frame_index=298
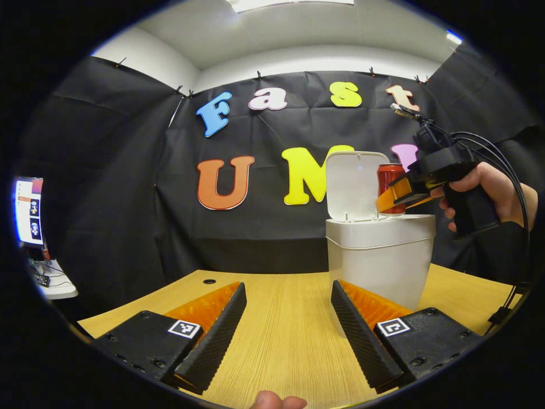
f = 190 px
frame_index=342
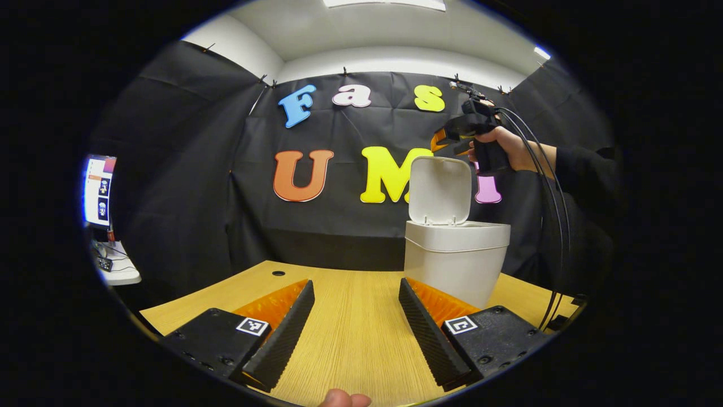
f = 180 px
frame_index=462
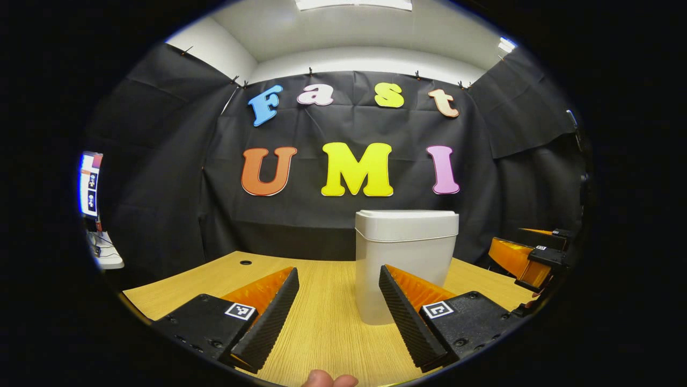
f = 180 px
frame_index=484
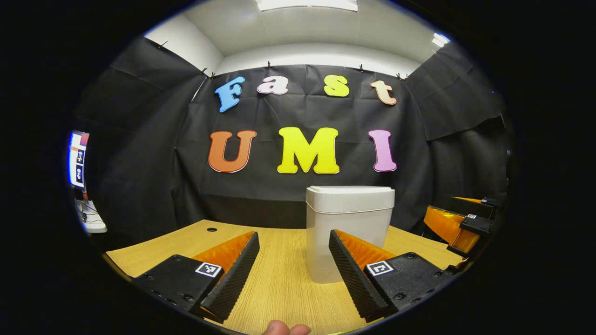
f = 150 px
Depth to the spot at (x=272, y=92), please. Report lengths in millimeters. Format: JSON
{"value_mm": 844}
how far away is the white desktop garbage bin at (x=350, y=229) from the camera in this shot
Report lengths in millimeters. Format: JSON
{"value_mm": 241}
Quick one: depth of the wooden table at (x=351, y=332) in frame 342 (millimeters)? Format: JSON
{"value_mm": 293}
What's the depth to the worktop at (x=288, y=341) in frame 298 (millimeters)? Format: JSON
{"value_mm": 262}
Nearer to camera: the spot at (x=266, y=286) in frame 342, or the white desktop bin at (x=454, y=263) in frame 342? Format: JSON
{"value": "white desktop bin at (x=454, y=263) in frame 342"}
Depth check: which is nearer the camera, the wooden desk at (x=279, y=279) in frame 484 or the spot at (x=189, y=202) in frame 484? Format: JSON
{"value": "wooden desk at (x=279, y=279) in frame 484"}
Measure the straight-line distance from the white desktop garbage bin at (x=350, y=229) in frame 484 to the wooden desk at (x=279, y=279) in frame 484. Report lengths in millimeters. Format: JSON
{"value_mm": 243}
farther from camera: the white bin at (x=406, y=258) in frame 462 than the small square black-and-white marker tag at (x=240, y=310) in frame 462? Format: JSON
{"value": true}
